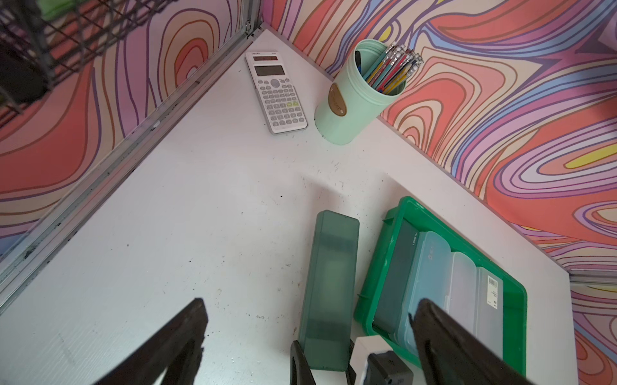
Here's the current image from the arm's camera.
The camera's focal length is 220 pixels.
> If the green storage box at [410, 210] gets towed away from the middle of the image, which side goes last, right or left?
Left
> Were the calculator dragged directly away from the gripper, would it drift left or right in this view?
Left
